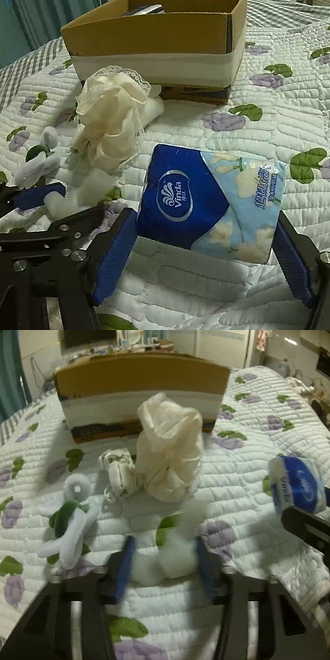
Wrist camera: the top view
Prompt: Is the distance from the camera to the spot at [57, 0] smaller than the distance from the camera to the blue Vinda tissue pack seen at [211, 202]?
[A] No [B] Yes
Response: [A]

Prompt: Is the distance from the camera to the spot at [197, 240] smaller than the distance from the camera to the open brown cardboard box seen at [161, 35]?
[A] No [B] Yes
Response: [B]

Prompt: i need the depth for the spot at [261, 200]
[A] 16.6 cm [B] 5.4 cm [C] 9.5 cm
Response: [C]

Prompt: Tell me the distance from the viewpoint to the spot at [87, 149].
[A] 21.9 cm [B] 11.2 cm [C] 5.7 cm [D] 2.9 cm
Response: [A]

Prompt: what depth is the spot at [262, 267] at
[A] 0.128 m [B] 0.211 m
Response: [A]

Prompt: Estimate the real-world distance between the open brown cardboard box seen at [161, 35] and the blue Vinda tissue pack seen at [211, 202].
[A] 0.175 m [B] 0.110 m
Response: [A]

